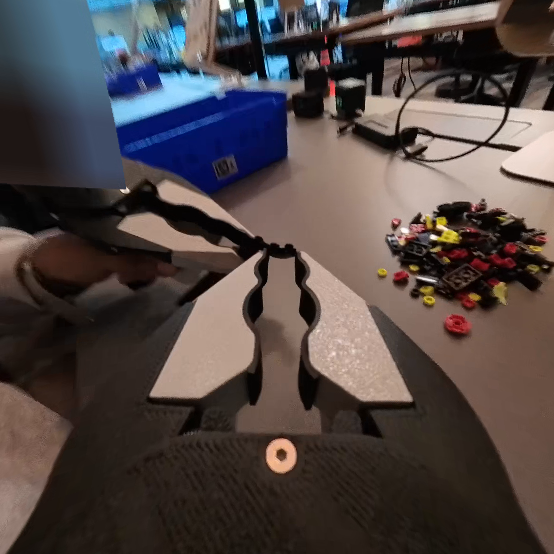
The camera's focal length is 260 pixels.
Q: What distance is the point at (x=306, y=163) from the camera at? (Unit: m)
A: ~0.460 m.
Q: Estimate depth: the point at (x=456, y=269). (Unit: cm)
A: ~22.8 cm.
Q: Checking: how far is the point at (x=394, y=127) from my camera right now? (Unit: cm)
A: ~44.6 cm.
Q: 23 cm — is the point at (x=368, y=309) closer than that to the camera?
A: Yes.
